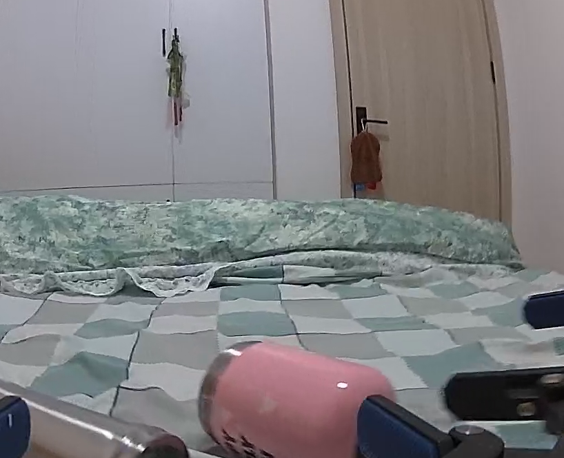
distance from camera to the surface at [340, 346] - 1.9 feet.
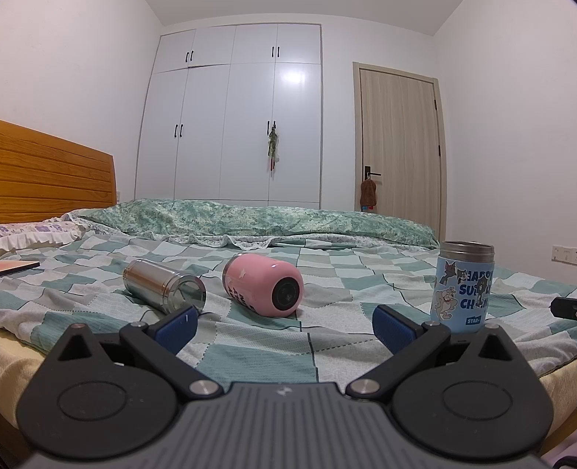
distance from camera to the surface at [416, 166] - 7.6 feet.
